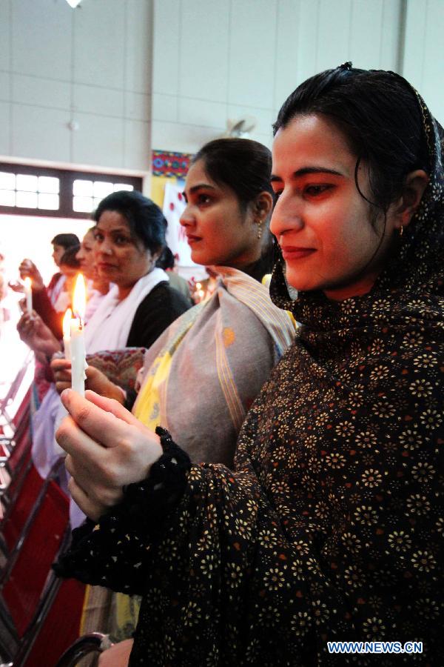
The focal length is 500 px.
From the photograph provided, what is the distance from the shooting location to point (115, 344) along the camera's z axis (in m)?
1.77

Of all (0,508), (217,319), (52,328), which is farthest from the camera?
(0,508)

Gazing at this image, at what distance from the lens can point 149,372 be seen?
4.15 feet

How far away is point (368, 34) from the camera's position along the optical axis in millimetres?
6613

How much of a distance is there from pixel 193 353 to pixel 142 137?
545cm

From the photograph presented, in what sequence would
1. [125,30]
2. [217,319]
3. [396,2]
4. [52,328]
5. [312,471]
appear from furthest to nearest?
1. [396,2]
2. [125,30]
3. [52,328]
4. [217,319]
5. [312,471]

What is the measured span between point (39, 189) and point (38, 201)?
135 millimetres

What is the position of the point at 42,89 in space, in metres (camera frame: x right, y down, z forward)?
(-1.97, -2.68, 5.46)

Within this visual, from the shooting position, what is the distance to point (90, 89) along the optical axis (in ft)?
18.6

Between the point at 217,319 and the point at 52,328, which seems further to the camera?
the point at 52,328

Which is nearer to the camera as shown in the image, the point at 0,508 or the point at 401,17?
the point at 0,508

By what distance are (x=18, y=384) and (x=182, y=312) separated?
5.90 feet

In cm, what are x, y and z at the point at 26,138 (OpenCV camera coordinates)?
(-214, -213, 543)

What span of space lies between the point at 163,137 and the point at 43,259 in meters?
2.00

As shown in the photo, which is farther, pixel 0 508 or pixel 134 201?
pixel 0 508

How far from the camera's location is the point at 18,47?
533 centimetres

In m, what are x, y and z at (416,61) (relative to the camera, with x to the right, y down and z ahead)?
(2.59, -3.63, 6.63)

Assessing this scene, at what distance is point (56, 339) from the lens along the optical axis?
1950 millimetres

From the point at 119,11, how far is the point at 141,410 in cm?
597

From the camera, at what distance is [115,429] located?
501 millimetres

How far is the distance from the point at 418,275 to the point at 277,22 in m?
6.67

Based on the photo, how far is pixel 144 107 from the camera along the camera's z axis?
592 cm

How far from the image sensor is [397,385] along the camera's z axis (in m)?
0.63
